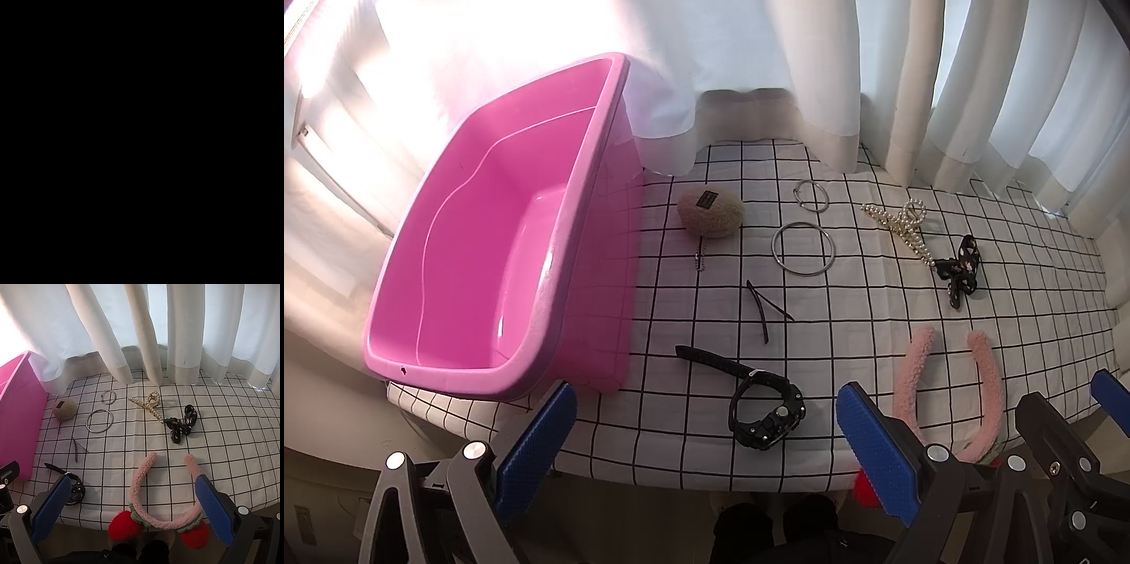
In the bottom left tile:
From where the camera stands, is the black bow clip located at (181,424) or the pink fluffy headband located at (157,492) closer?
The pink fluffy headband
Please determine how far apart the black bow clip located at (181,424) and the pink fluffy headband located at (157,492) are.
155 millimeters
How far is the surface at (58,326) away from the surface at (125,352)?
225 millimeters
